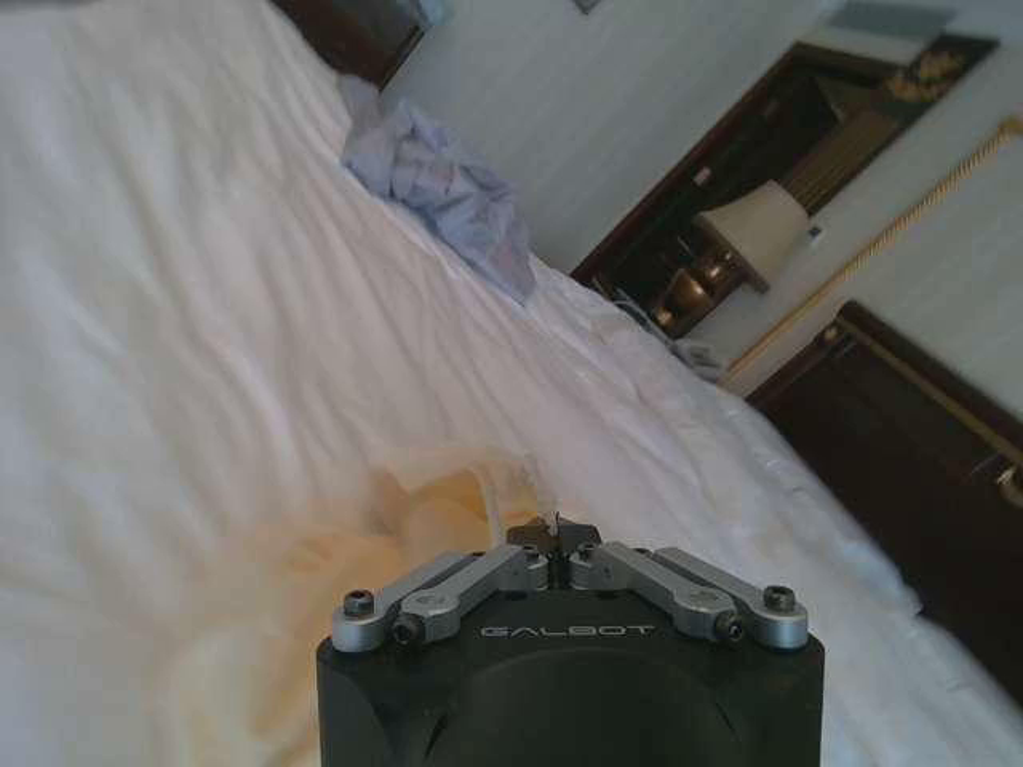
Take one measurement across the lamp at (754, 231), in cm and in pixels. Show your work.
Real span ~ 32.2 cm
Edge pixels: (730, 253), (792, 198)
Apparent span = sqrt((792 - 730)**2 + (253 - 198)**2) = 83 px
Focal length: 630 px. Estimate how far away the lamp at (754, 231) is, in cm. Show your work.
Depth = focal length * real span / apparent span = 630 * 32.2 / 83 = 244.4 cm
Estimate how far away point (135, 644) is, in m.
0.226
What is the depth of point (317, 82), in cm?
116.3
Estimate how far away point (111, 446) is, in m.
0.275
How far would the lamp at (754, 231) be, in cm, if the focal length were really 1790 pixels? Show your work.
Depth = focal length * real span / apparent span = 1790 * 32.2 / 83 = 694.4 cm
